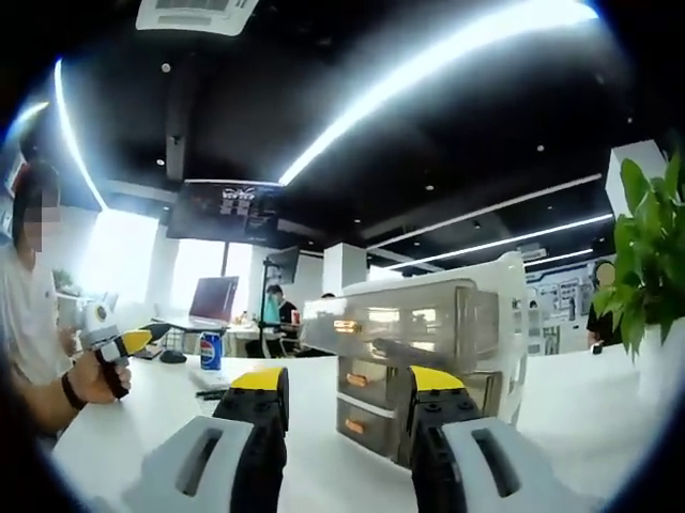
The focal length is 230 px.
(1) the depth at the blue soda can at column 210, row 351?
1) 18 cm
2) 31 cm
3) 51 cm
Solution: 3
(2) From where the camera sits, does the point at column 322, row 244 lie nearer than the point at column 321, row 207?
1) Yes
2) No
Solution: 2
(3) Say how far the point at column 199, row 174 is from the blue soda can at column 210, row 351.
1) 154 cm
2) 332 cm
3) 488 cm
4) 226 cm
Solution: 2
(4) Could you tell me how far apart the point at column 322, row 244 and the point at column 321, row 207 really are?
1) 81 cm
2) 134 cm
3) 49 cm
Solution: 2
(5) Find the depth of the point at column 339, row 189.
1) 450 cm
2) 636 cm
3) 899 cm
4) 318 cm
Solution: 4
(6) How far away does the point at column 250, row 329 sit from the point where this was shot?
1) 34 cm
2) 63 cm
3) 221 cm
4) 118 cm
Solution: 3
